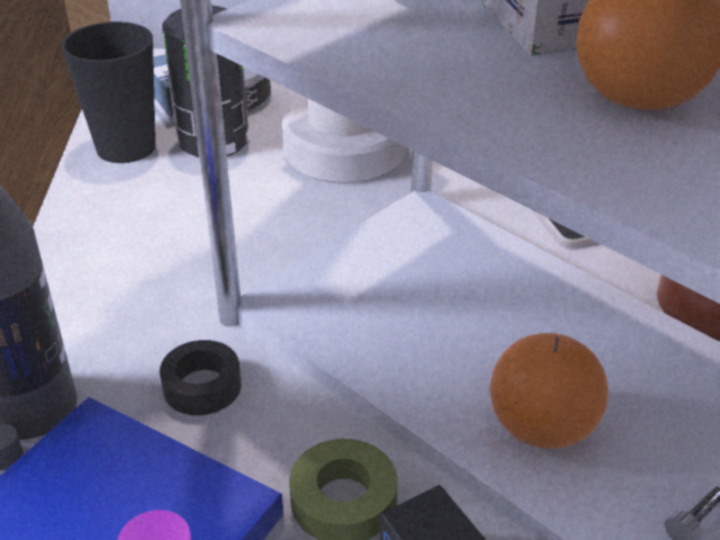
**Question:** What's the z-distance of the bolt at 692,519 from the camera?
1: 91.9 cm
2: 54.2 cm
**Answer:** 2: 54.2 cm

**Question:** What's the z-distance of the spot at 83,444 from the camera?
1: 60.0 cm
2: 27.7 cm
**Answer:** 1: 60.0 cm

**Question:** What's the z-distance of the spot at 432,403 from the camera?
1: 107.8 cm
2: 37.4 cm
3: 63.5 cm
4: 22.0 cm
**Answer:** 3: 63.5 cm

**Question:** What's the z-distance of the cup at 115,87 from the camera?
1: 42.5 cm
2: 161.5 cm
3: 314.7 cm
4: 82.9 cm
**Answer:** 4: 82.9 cm

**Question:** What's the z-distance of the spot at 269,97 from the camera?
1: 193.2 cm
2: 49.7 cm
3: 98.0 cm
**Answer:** 3: 98.0 cm

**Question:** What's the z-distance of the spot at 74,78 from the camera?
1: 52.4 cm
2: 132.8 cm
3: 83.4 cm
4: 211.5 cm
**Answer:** 3: 83.4 cm

